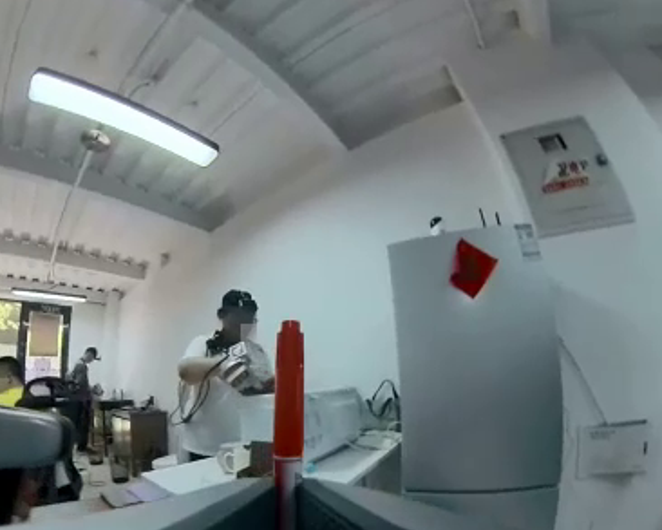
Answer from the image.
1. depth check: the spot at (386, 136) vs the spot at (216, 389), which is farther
The spot at (386, 136)
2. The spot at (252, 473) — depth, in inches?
About 18.5 inches
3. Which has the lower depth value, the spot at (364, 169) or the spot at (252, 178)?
The spot at (364, 169)
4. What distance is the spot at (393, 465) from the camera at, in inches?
About 46.4 inches
